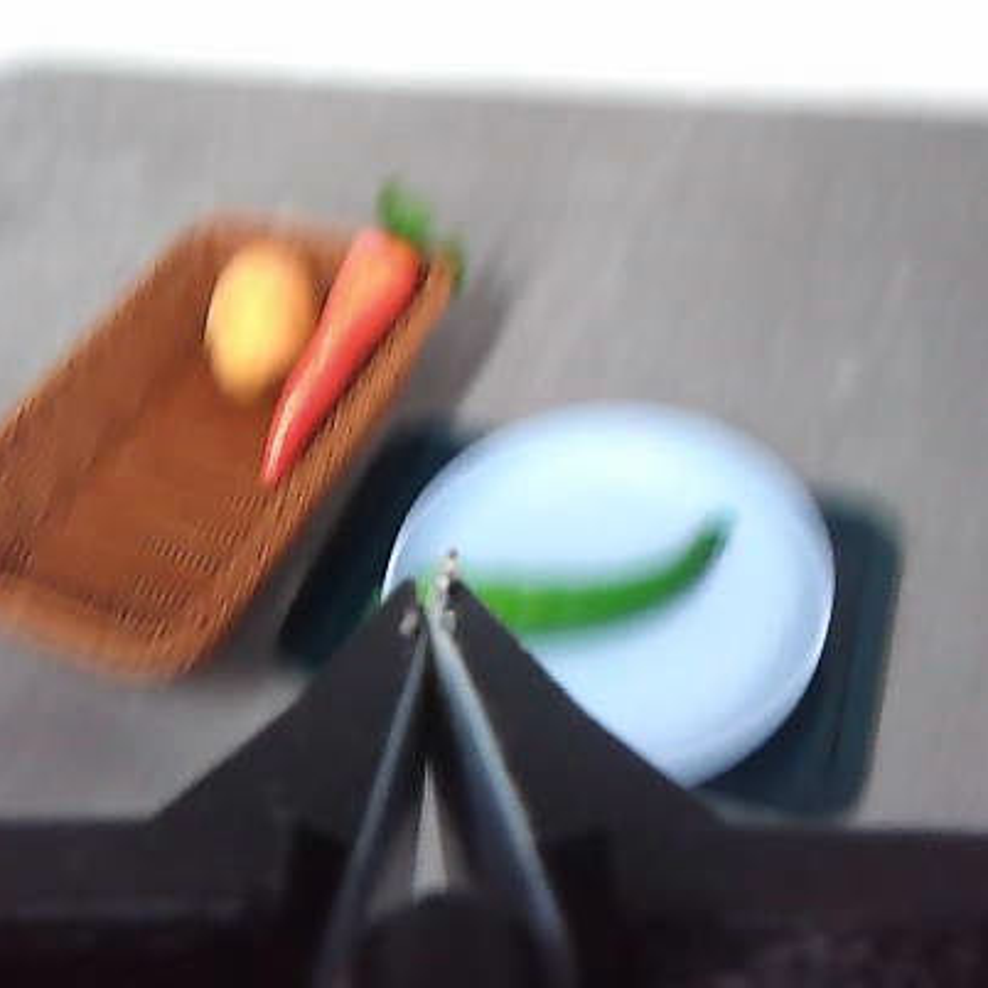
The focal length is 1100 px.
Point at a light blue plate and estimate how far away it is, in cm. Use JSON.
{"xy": [576, 490], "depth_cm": 56.0}
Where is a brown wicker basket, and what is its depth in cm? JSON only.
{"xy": [106, 527], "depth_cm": 59.9}
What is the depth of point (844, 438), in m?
0.56
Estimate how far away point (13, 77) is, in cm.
104.8
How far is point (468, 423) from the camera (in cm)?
62.1
